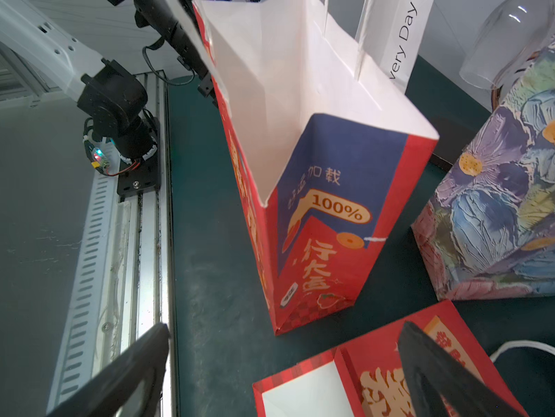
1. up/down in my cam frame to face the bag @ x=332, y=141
Up
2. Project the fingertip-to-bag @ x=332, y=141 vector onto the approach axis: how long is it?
5.7 centimeters
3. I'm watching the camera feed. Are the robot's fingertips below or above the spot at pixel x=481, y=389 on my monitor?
Above
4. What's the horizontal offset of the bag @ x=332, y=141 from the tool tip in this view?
2.5 centimeters to the right
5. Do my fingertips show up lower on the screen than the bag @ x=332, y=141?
Yes
